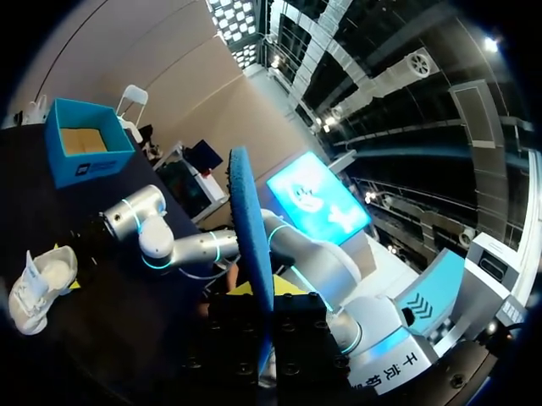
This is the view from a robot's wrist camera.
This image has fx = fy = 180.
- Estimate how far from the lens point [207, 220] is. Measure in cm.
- 215.1 centimetres
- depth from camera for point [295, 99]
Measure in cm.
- 591.0 centimetres
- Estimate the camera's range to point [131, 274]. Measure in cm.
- 41.5 centimetres
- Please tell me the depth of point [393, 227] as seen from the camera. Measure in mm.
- 5394 millimetres
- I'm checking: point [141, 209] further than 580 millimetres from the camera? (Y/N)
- N
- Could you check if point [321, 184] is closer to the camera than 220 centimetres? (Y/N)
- Y
